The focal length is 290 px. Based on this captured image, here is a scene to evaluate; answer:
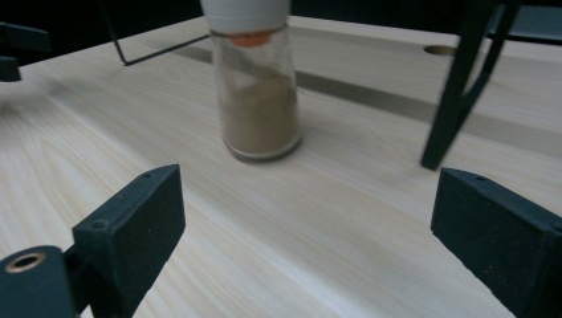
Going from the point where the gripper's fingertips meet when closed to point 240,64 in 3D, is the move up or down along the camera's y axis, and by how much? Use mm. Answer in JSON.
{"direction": "up", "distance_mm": 73}

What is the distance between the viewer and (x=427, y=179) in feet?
0.71

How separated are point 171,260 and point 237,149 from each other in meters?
0.10

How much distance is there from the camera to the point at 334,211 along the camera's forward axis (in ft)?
0.64

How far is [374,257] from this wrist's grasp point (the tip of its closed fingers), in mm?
87

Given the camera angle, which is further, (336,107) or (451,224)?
(336,107)

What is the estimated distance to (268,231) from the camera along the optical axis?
18.6 centimetres

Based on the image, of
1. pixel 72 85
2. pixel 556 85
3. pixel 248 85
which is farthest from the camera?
pixel 72 85

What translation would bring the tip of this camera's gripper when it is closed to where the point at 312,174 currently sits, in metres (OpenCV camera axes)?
(0.016, 0.006, 0.115)

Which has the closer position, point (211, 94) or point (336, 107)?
point (336, 107)

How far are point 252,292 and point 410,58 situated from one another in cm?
40.0

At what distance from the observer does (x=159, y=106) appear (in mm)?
334

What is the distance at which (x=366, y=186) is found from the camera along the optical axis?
214 millimetres

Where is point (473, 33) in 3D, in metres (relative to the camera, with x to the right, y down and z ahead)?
(0.108, -0.070, 0.160)

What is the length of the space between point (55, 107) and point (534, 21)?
1.96 metres

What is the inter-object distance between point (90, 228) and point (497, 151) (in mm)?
286

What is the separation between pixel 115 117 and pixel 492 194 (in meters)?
0.35

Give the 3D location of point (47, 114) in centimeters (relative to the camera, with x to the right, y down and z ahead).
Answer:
(-27.2, -5.2, 33.4)

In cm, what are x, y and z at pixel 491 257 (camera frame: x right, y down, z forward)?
(5.4, 2.5, 7.3)

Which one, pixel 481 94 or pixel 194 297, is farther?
pixel 481 94

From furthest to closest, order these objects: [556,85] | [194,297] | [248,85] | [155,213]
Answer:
[556,85] > [248,85] > [194,297] > [155,213]

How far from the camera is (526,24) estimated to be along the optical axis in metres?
1.44

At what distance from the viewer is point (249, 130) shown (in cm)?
23.0

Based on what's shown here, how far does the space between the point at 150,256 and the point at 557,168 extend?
0.28 meters

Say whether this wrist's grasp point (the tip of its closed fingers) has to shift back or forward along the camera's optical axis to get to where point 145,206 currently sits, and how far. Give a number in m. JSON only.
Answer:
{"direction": "back", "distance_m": 0.044}

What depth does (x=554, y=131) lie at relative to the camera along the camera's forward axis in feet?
0.84

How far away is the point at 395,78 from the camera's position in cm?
36.5
